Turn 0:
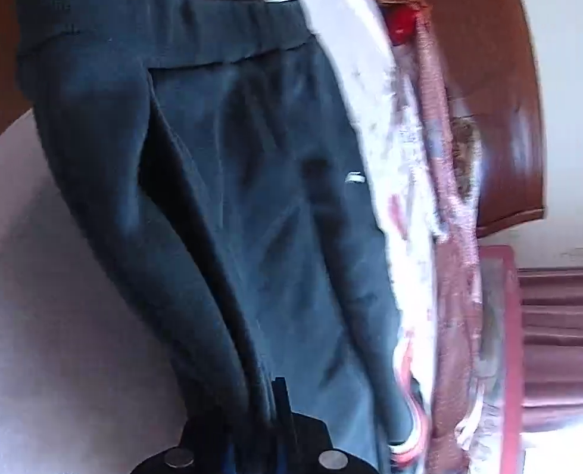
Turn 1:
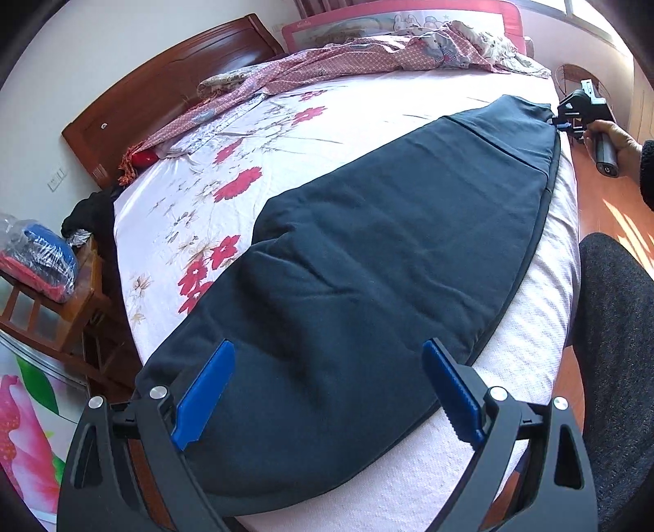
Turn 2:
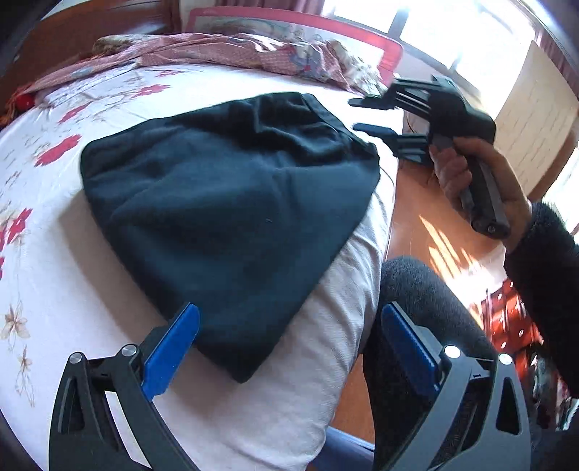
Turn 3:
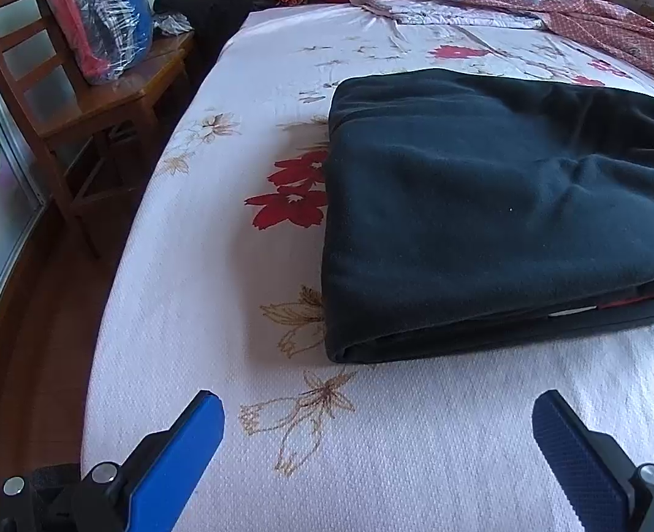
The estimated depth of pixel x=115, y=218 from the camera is 117.5 cm.
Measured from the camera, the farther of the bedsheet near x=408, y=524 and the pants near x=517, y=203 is the pants.
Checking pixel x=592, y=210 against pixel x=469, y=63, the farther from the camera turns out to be pixel x=469, y=63.
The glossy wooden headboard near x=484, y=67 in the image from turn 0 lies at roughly 146.3 cm from the camera.
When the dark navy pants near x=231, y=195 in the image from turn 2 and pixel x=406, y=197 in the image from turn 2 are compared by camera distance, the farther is pixel x=406, y=197 in the image from turn 2.
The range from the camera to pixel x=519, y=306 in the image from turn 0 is 173.2 cm.
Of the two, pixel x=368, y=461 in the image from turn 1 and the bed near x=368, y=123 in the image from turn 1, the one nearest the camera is pixel x=368, y=461 in the image from turn 1.
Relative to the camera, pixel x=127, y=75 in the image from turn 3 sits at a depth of 83.9 cm.
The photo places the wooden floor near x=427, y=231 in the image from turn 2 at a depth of 128.2 cm.
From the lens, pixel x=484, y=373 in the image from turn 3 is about 15.6 cm away.
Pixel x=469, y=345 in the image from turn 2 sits 17.0 cm from the camera.
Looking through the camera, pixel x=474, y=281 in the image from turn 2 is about 117.2 cm away.
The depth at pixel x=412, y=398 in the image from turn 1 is 15.3 cm.
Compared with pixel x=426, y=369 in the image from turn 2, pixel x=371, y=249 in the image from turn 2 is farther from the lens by 18.2 cm.
